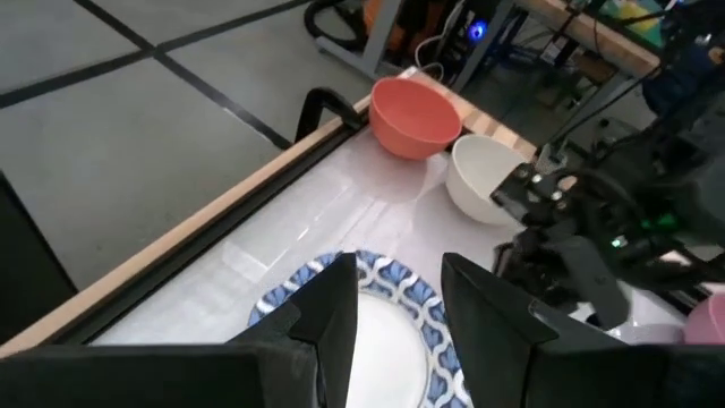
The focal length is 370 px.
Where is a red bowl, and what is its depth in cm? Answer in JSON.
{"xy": [416, 124], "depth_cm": 60.5}
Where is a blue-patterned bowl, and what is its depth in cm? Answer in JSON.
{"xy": [389, 281], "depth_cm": 41.3}
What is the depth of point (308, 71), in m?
2.105
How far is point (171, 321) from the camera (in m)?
0.336
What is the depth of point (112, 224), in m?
1.205
